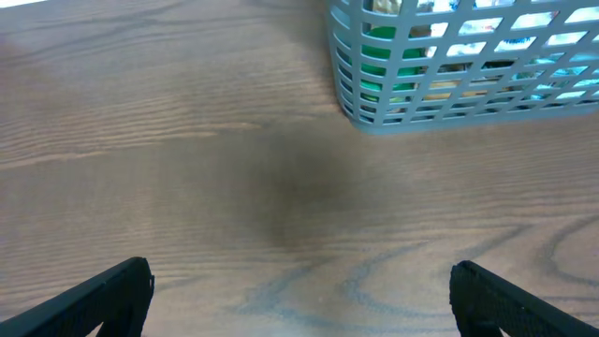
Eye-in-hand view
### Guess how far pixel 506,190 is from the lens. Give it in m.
0.349 meters.

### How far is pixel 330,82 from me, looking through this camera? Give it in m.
0.430 meters.

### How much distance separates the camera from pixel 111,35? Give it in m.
0.508 meters.

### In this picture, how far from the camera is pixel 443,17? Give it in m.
0.202 meters.

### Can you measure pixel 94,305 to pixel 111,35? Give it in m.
0.575 meters.

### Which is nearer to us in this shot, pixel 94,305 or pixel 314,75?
Pixel 94,305.

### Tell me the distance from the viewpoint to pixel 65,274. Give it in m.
0.352 meters.

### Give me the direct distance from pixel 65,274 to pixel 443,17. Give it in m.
0.460 meters.

